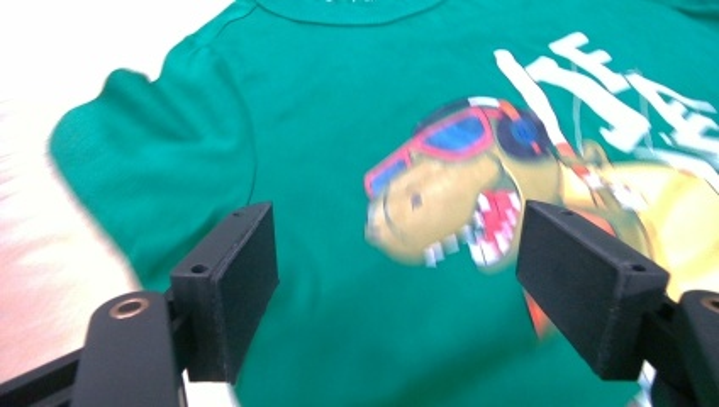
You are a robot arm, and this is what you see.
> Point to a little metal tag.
Can't see any little metal tag
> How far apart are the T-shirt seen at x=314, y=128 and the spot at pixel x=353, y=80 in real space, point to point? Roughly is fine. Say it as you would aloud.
Four centimetres
